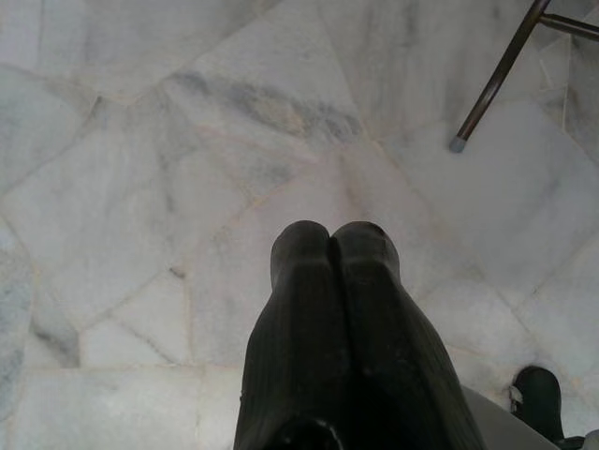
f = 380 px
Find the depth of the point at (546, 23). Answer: Around 566 millimetres
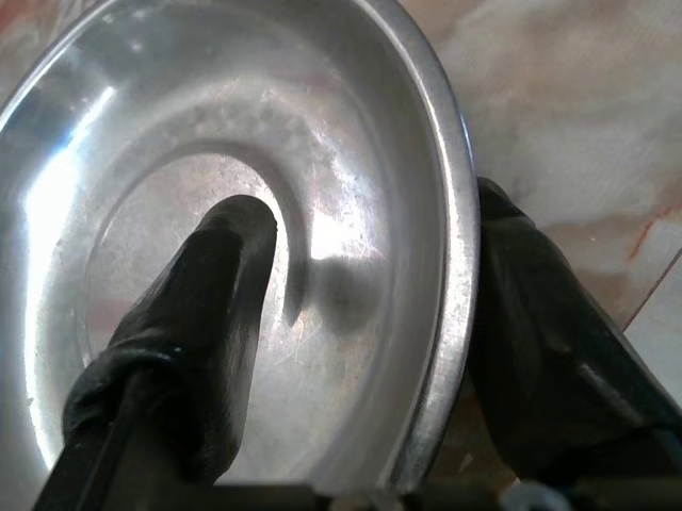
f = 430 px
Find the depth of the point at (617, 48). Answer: Around 100 millimetres
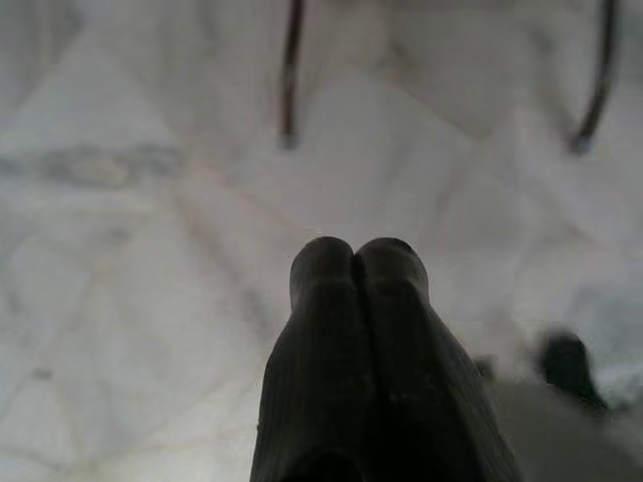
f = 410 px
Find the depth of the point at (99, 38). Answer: Around 816 millimetres
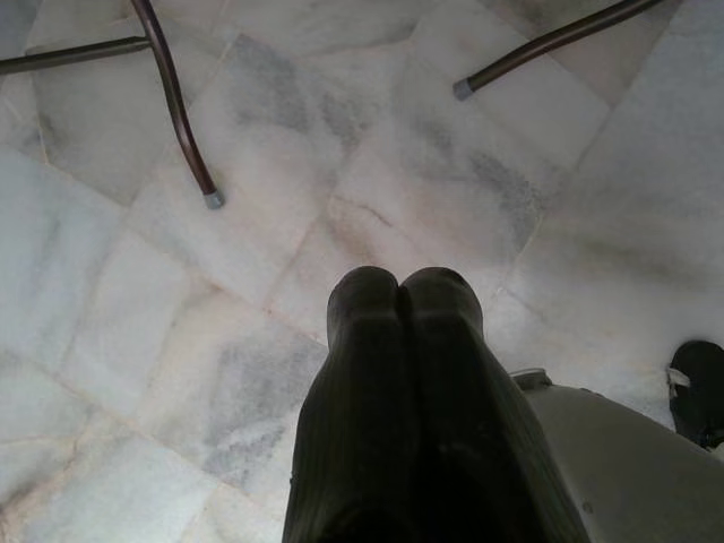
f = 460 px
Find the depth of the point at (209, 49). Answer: Around 687 millimetres
